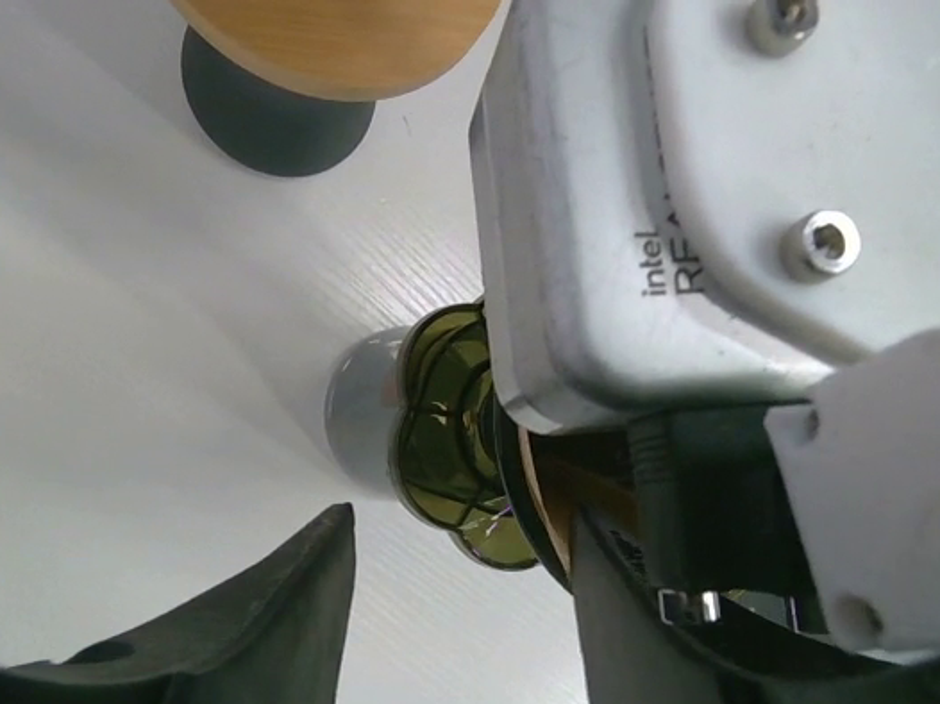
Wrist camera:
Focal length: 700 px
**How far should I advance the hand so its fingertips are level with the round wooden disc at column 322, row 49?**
Something like 0.143 m.

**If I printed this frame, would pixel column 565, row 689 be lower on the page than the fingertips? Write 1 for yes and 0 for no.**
1.

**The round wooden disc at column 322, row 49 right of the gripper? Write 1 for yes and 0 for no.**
0

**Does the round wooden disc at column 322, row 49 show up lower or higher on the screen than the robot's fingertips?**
In the camera image, the round wooden disc at column 322, row 49 appears higher than the robot's fingertips.

